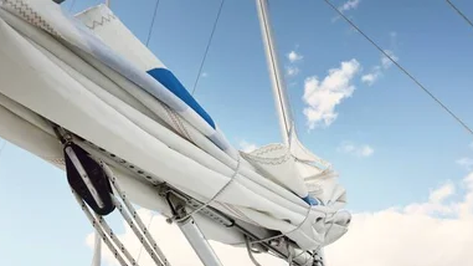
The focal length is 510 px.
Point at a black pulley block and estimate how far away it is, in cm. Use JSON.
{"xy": [93, 178], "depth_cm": 88.3}
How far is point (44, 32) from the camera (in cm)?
73.2
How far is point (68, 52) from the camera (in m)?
0.768
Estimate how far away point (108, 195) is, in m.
0.882
